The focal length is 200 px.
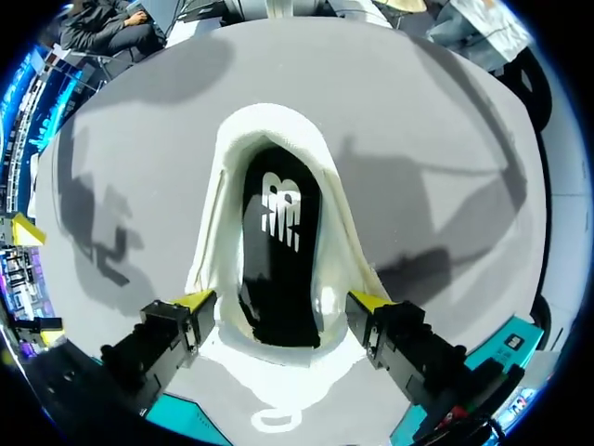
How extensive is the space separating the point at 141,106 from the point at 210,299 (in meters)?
0.280

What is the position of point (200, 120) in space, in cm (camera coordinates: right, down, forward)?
(-10.2, -11.5, 18.3)

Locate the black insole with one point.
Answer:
[279, 244]

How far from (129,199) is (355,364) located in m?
0.364

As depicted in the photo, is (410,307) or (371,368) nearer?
(410,307)

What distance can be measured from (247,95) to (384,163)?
0.548ft

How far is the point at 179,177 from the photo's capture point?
0.187 metres

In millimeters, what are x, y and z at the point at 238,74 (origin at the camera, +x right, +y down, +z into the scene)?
(-62, -175, 179)

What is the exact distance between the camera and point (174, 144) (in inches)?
7.26

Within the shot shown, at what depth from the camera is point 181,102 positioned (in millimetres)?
181

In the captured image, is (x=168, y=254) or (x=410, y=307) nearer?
(x=410, y=307)

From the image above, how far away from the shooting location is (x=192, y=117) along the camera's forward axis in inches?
7.18

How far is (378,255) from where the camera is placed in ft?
0.624

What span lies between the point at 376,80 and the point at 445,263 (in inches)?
9.66

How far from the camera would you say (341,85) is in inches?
7.07

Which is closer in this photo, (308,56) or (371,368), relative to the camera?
(308,56)

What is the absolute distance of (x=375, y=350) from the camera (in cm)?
6.6

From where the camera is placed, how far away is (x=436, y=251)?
190mm
